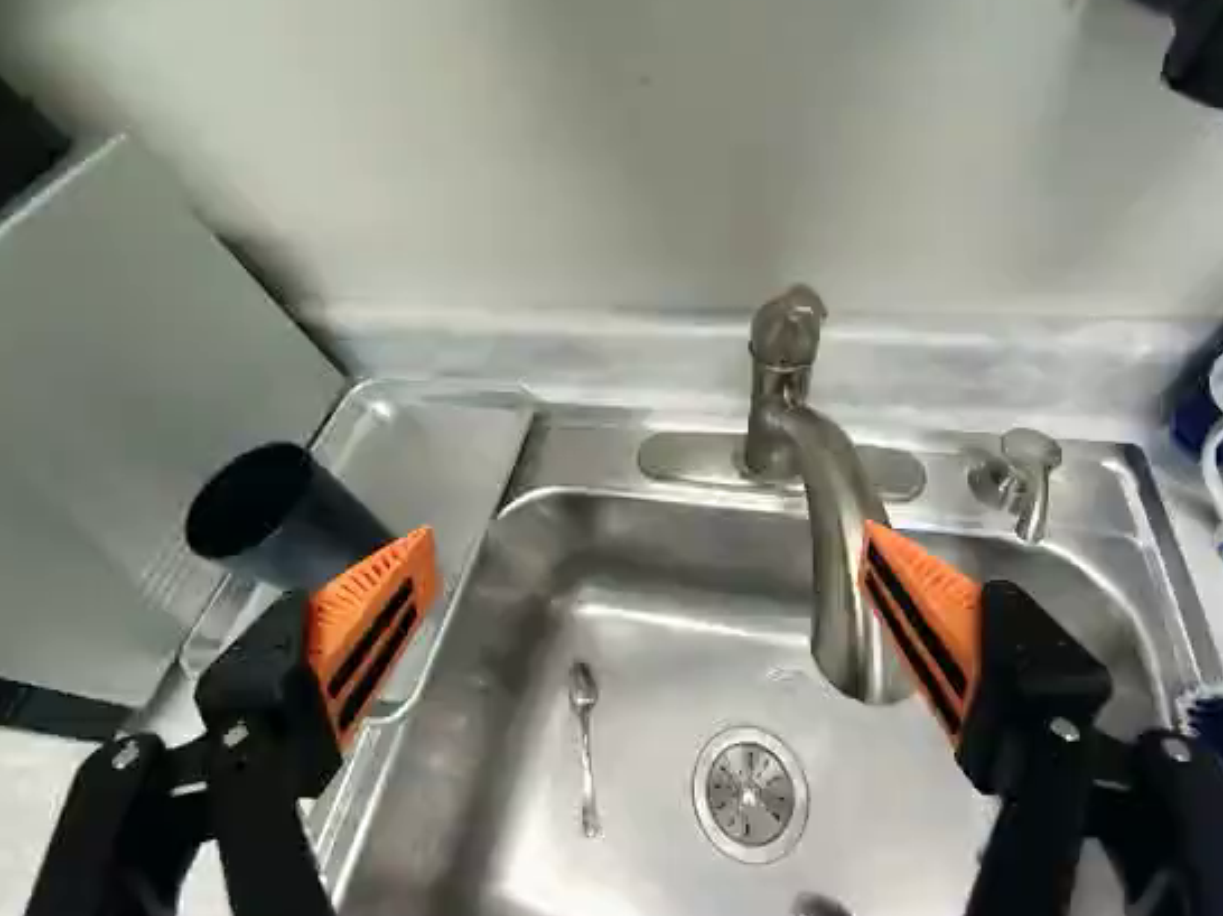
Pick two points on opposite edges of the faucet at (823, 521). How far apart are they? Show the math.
Real size: about 24.2 cm
Opposite edges: (760, 308), (878, 702)
Size in pixels = sqrt((878 - 760)^2 + (702 - 308)^2) = 411 px
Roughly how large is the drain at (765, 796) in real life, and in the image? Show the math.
Real size: about 11.4 cm
Opposite edges: (693, 796), (807, 796)
Size in pixels = 807 - 693 = 114 px
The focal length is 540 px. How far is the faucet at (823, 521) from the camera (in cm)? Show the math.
Distance from the camera = focal length * real size / size in pixels = 540 * 24.2 / 411 = 31.8 cm
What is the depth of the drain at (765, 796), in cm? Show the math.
Distance from the camera = focal length * real size / size in pixels = 540 * 11.4 / 114 = 54.0 cm
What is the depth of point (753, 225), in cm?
43.2
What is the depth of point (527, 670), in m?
0.595
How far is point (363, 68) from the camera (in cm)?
38.8
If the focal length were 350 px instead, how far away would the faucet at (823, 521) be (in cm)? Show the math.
Distance from the camera = focal length * real size / size in pixels = 350 * 24.2 / 411 = 20.6 cm
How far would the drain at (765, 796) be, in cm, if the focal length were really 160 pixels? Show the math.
Distance from the camera = focal length * real size / size in pixels = 160 * 11.4 / 114 = 16.0 cm
